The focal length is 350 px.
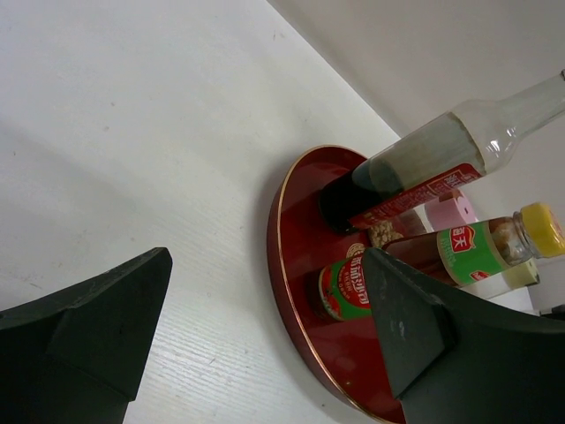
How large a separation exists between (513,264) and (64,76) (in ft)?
1.098

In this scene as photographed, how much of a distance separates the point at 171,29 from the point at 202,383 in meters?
0.325

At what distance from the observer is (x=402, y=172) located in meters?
0.307

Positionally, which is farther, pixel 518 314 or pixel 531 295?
pixel 531 295

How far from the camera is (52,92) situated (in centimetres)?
23.8

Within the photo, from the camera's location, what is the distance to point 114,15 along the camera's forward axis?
301 millimetres

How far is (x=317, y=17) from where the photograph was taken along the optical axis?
535mm

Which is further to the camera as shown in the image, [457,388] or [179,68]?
[179,68]

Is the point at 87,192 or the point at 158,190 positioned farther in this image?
the point at 158,190

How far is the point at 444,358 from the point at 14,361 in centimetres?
8.7

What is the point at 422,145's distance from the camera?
0.293 meters

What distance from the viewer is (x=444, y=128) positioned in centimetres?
28.1

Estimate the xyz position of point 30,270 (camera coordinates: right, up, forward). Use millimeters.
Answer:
(-137, -30, 191)

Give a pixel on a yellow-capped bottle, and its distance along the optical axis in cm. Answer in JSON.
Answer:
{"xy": [494, 252], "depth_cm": 21.4}

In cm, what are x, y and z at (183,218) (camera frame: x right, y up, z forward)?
(-7.2, -0.1, 26.8)

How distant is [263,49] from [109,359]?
0.427m

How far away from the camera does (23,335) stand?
0.064 m

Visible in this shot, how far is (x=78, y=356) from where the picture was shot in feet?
0.268
